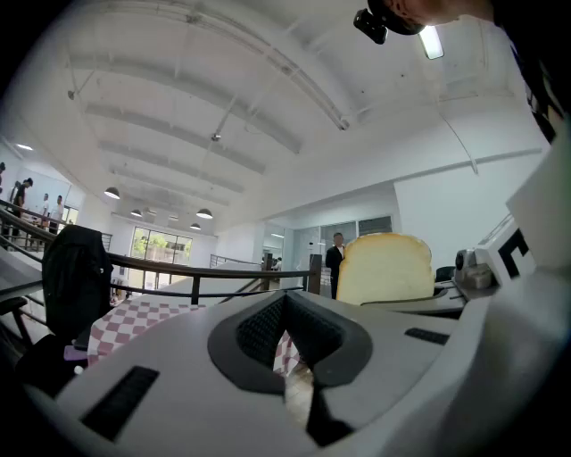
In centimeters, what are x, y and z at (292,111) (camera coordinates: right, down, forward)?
(11.0, -198.5, 185.0)

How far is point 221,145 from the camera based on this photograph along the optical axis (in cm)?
274.7

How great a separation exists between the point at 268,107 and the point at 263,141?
826 millimetres

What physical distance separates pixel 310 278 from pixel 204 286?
180.5 centimetres

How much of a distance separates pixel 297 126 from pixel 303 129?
142mm

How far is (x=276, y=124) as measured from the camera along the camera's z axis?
7.072ft

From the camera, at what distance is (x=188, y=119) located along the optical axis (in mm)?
1910

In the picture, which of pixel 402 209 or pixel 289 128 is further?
pixel 289 128

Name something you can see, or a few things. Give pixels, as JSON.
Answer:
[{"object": "slice", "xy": [385, 267]}]

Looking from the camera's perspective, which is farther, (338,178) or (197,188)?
(197,188)

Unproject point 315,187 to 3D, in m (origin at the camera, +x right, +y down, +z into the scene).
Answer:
(0.502, -0.686, 2.194)

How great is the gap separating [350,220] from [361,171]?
2096 mm

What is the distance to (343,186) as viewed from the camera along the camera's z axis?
1776 mm

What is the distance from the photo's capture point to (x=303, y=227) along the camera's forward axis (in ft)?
14.807

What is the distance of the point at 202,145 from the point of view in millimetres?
2528

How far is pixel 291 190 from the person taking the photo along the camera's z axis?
8.699ft

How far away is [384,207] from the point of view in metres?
2.783

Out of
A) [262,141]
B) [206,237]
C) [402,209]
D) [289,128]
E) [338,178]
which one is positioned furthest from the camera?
[206,237]
